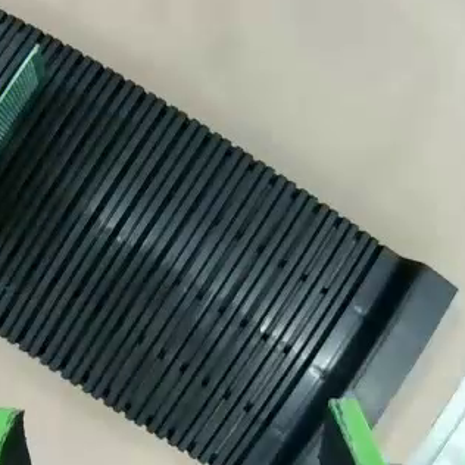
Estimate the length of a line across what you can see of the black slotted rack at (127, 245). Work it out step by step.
Real size: about 17.2 cm
Edges: (12, 340), (164, 103)
Apparent size = sqrt((164 - 12)^2 + (340 - 103)^2) = 282 px
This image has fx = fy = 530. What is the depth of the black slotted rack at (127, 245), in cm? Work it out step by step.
Depth = focal length * real size / apparent size = 530 * 17.2 / 282 = 32.3 cm
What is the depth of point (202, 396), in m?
0.315
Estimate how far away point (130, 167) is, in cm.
31.6
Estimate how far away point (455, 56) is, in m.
0.334
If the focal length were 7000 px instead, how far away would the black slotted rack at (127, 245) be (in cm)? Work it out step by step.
Depth = focal length * real size / apparent size = 7000 * 17.2 / 282 = 427.0 cm
